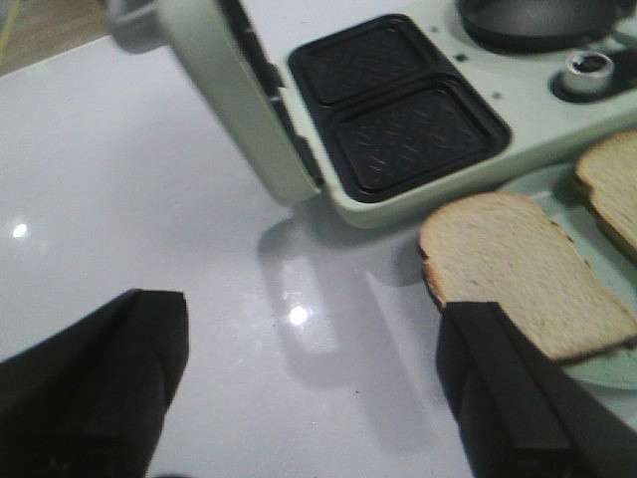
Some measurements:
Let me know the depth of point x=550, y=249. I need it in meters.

It's 0.340 meters away.

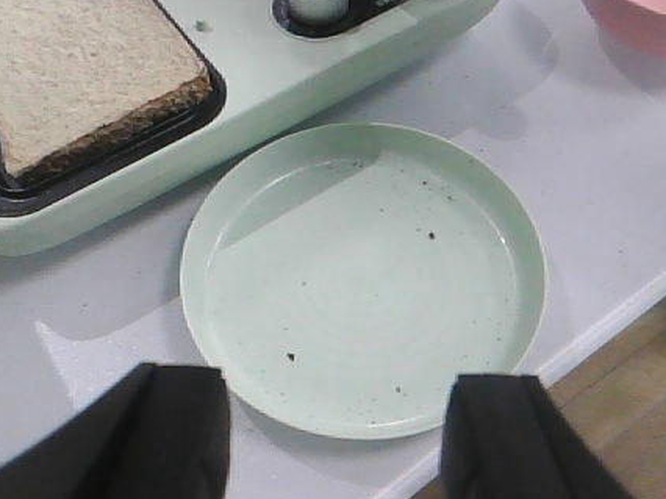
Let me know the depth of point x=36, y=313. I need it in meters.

It's 0.398 meters away.

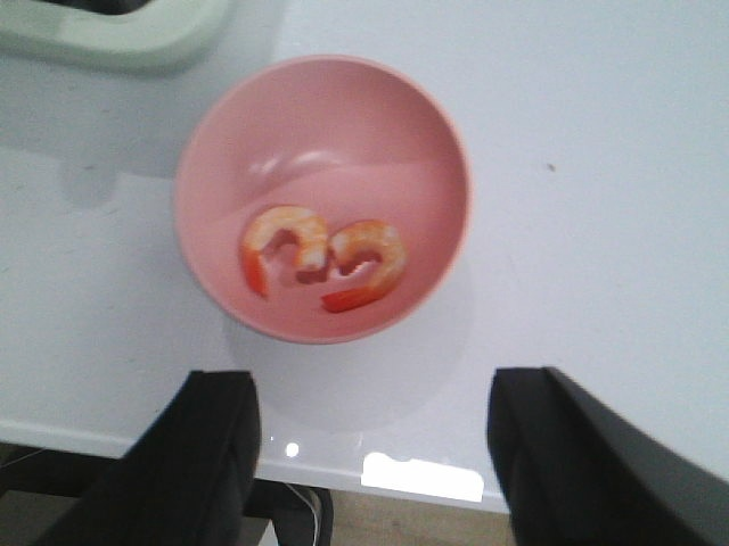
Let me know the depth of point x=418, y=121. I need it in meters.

It's 0.280 meters away.

